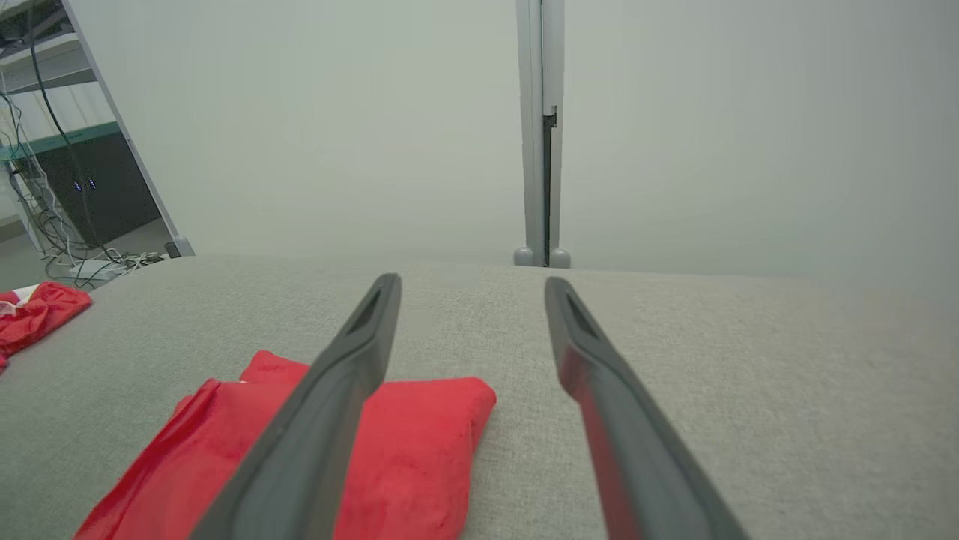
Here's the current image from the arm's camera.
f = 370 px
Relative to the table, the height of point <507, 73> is 8.1 in.
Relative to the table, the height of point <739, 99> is 5.9 in.
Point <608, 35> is 9.6 in above the table.
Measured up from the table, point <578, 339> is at 6.0 in.
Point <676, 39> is 9.1 in above the table.
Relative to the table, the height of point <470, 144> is 3.9 in.
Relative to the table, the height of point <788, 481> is 0.0 in.
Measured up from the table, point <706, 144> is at 3.4 in.
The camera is 8.2 in above the table.
